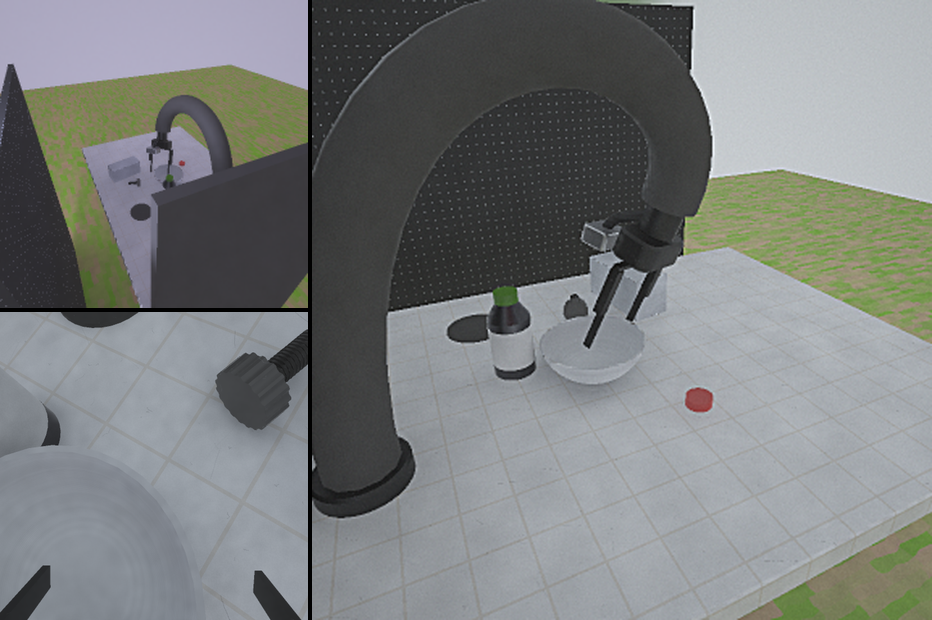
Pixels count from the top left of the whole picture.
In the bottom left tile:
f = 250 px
<question>Could you estimate how far the spot at [199, 364] is from the camera? Roughly is fine.</question>
<answer>168 mm</answer>
<question>What distance separates the spot at [218, 489] from the bolt at pixel [262, 382]? Roughly is fine.</question>
<answer>61 mm</answer>
<question>Determine whether the bolt at pixel [262, 382] or the spot at [218, 489] is closer to the camera.</question>
<answer>The bolt at pixel [262, 382]</answer>
<question>Compute the norm of the vector from the spot at [161, 458] to the spot at [136, 340]. Roughly is fine.</question>
<answer>91 mm</answer>
<question>how far apart the spot at [199, 364] and the spot at [81, 453]
Roughly is fine.</question>
<answer>104 mm</answer>
<question>Where along the depth axis is the spot at [147, 566], counting from the camera? Roughly is fine.</question>
<answer>131 mm</answer>
<question>Tell which is farther away: the spot at [161, 458] or the spot at [136, 340].</question>
<answer>The spot at [136, 340]</answer>
<question>Now find how far the spot at [271, 361] is from the spot at [147, 566]. Roughly is fine.</question>
<answer>125 mm</answer>
